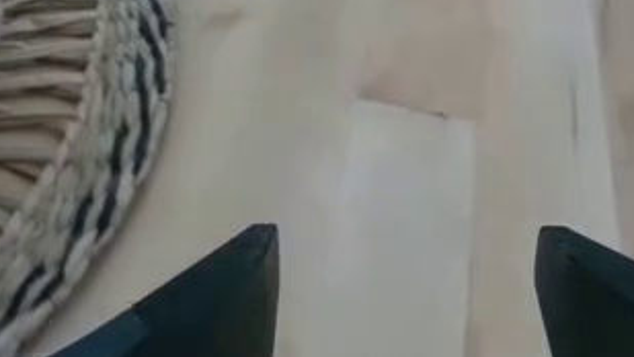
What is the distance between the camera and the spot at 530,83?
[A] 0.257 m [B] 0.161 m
A
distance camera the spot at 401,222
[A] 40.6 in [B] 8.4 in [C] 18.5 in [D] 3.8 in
B
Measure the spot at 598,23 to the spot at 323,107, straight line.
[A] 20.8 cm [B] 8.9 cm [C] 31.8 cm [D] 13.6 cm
D
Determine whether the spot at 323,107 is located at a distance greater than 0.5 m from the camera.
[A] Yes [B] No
B
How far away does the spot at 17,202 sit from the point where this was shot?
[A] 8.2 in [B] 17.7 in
A
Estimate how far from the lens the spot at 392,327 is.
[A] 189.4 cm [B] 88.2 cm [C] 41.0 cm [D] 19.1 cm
D
